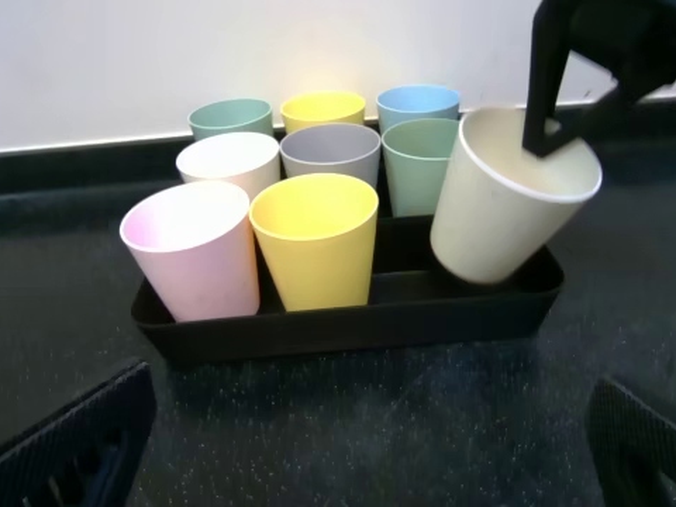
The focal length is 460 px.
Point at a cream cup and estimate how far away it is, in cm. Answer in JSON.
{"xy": [511, 197], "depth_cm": 21.9}
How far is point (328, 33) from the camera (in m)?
0.42
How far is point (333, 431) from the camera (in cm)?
24.5
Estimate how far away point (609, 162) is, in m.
0.48
